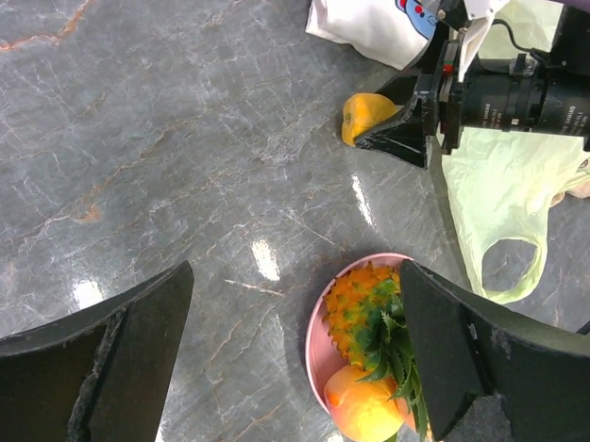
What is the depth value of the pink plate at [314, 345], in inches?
roughly 16 inches

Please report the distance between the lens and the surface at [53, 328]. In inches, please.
roughly 3 inches

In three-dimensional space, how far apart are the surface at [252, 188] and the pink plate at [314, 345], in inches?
roughly 7 inches

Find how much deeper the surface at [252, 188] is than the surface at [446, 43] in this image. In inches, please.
roughly 4 inches

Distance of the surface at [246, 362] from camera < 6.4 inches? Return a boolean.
false

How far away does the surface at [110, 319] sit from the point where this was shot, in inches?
roughly 3 inches

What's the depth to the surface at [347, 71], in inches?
roughly 17 inches

